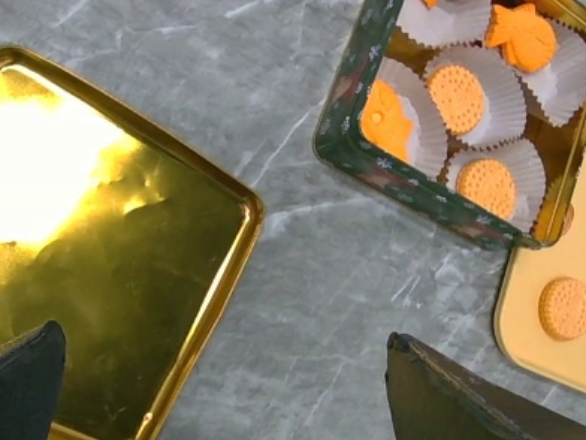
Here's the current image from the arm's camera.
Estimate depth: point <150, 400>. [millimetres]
I'd say 325 millimetres.
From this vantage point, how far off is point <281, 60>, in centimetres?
The depth is 38.4 centimetres.
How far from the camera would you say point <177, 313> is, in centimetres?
Point <177, 313> sits about 33.7 centimetres away.
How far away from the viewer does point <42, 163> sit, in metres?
0.313 metres from the camera.
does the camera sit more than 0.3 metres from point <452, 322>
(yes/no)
yes
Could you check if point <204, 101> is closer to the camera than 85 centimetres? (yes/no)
yes
